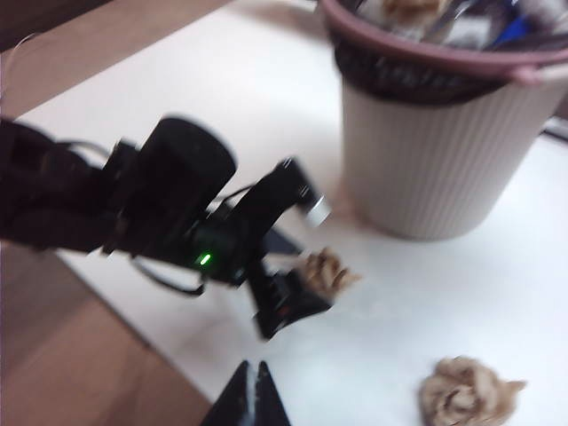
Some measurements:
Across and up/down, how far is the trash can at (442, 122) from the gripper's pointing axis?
125 millimetres to the right / 26 millimetres down
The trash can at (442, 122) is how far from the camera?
321 millimetres
